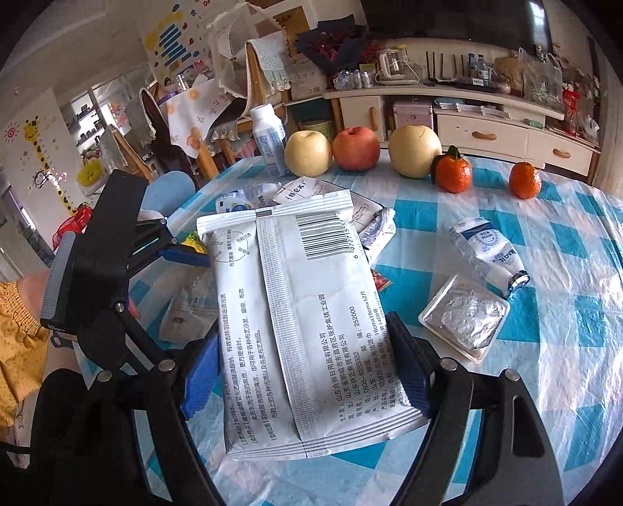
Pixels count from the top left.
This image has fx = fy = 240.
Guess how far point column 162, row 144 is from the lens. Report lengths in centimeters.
Around 132.1 cm.

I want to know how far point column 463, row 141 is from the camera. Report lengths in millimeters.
Around 986 mm.

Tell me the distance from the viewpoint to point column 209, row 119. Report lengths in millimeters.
Around 1220 mm.

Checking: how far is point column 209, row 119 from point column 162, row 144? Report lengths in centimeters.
Around 42.6 cm.

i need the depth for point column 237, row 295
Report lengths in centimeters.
Around 10.6 cm.

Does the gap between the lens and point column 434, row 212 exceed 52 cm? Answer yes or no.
No.

